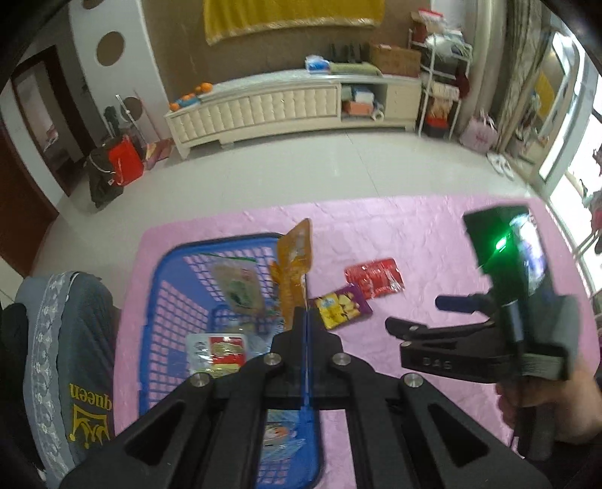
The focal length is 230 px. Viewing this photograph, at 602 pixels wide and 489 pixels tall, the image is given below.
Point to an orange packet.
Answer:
(294, 260)

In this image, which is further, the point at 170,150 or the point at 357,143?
the point at 170,150

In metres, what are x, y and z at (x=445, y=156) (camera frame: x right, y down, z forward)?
(0.955, -0.658, 1.260)

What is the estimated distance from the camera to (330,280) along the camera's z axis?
0.345m

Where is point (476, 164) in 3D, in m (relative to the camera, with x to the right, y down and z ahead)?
(1.232, -0.637, 1.233)

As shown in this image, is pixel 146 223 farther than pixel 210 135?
No

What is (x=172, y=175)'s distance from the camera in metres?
1.289

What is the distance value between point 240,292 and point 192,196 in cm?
108.4

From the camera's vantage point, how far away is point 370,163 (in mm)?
1208

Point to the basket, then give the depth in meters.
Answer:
(151,286), 0.213 meters

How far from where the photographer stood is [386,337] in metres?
0.289

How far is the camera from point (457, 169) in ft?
3.911

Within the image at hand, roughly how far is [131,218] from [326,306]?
1375 mm

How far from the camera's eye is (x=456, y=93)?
1042 millimetres

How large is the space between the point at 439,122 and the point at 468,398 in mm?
1746

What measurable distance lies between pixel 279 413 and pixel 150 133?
205.6cm

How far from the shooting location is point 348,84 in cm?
116.5

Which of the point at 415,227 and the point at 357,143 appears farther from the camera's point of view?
the point at 357,143

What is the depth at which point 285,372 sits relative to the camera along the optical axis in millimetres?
69
